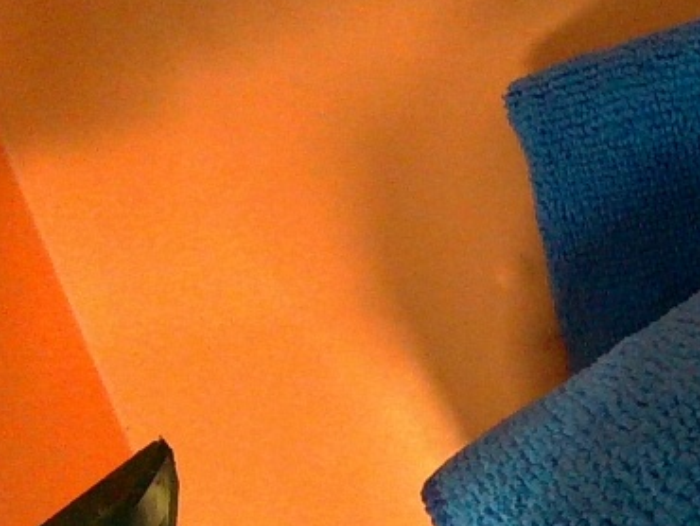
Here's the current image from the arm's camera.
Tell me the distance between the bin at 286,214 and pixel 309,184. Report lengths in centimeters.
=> 0.9 cm
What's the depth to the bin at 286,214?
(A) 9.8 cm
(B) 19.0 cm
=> (B) 19.0 cm
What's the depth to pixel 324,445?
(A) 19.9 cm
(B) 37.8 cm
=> (A) 19.9 cm
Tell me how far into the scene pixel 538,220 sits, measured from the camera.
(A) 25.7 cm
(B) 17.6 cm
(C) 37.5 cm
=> (B) 17.6 cm
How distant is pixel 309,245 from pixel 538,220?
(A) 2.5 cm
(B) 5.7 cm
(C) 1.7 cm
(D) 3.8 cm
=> (B) 5.7 cm
